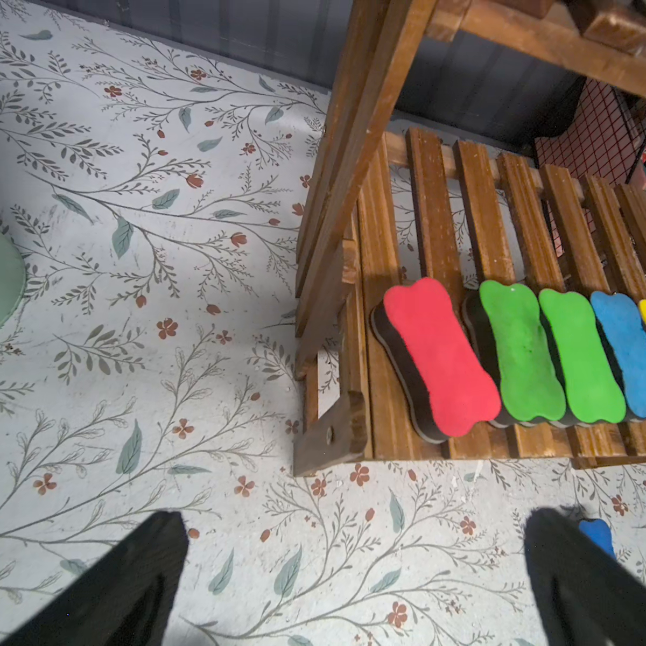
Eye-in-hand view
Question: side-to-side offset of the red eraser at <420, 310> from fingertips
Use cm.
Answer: Right: 3.3 centimetres.

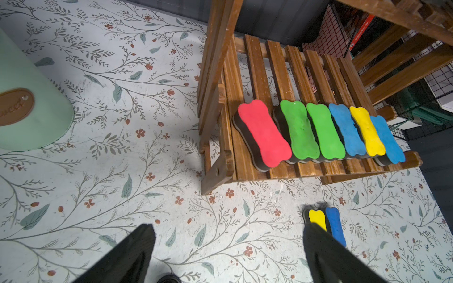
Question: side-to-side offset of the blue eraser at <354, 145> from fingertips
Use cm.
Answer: Right: 15.9 centimetres.

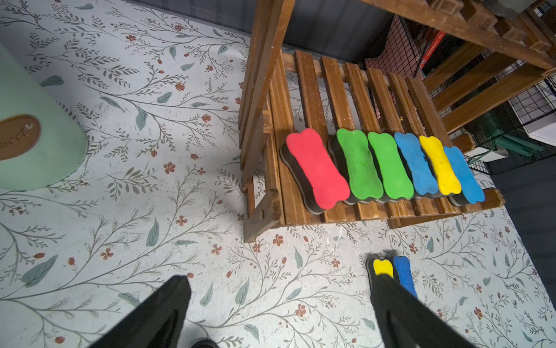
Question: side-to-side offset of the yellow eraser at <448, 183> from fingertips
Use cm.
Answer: Right: 18.8 centimetres.

